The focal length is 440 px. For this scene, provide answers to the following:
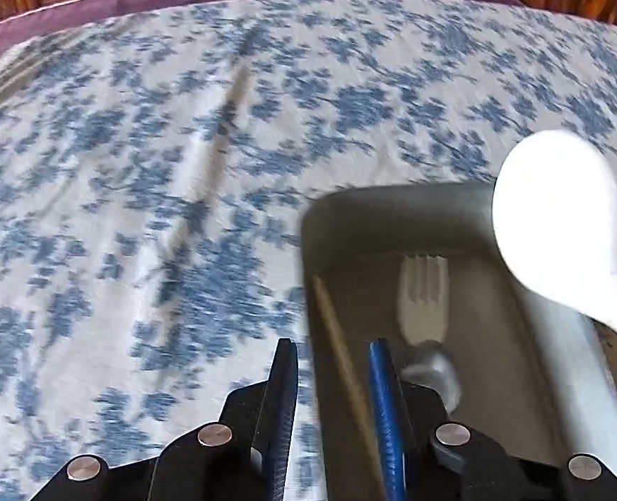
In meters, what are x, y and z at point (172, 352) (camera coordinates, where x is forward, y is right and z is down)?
(0.211, -0.070, 0.052)

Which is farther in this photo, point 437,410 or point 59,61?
point 59,61

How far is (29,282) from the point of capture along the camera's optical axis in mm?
239

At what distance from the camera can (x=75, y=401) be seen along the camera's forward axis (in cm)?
19.3

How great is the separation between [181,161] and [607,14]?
782 millimetres

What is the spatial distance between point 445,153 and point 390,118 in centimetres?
5.6

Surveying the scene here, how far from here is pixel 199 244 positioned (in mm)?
254

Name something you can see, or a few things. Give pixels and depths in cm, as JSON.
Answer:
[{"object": "metal spoon", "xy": [430, 370], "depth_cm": 19.9}, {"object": "grey metal tray", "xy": [392, 202], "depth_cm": 20.9}, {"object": "wooden chopstick", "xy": [348, 372], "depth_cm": 20.1}, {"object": "white fork", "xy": [422, 294], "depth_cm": 21.0}]

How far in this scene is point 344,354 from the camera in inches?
8.13

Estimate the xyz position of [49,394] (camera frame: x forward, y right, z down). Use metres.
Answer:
(0.195, -0.140, 0.077)

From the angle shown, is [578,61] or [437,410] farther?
[578,61]

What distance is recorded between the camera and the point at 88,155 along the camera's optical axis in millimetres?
312

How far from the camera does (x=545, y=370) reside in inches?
7.63

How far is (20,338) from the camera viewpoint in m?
0.214

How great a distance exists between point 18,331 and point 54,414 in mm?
63

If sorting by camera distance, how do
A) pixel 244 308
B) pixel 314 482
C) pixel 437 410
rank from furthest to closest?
pixel 244 308 → pixel 314 482 → pixel 437 410

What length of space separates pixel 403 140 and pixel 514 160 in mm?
190

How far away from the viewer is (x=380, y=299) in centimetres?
22.5
